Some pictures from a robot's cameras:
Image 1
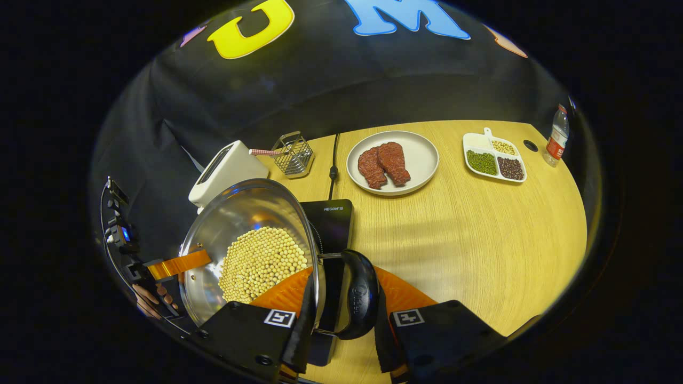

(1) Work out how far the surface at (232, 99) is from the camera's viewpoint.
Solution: 16.4 in
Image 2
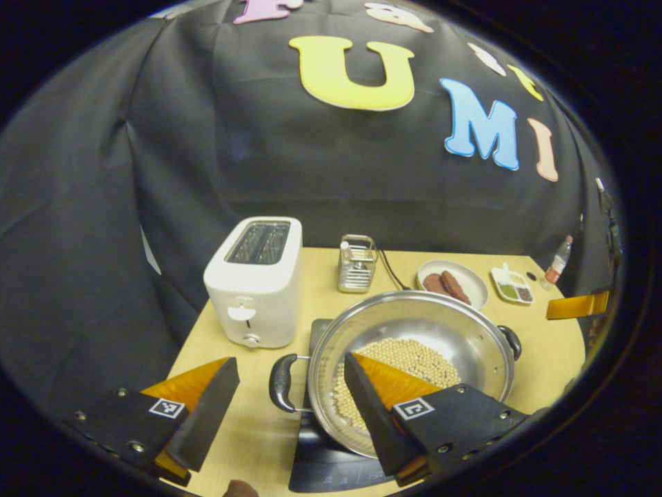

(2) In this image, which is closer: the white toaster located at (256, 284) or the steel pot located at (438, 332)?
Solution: the white toaster
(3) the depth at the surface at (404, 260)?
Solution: 24.5 in
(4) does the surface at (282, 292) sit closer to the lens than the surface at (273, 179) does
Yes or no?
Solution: yes
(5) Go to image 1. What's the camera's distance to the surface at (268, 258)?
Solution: 7.9 in
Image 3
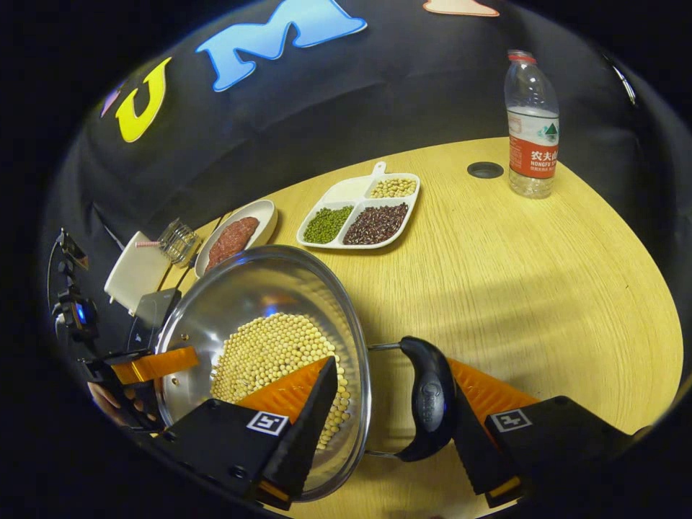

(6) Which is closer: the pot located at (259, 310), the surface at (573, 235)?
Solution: the surface at (573, 235)
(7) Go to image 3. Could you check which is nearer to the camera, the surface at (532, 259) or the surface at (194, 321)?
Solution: the surface at (532, 259)
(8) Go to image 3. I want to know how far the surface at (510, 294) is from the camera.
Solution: 5.9 in
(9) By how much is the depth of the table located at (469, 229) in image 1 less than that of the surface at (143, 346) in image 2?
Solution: 6.3 in
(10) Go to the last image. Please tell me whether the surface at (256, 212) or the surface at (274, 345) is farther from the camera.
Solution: the surface at (256, 212)
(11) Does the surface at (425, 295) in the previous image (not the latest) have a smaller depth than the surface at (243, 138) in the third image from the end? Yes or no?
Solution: yes
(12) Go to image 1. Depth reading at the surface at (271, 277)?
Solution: 7.2 in
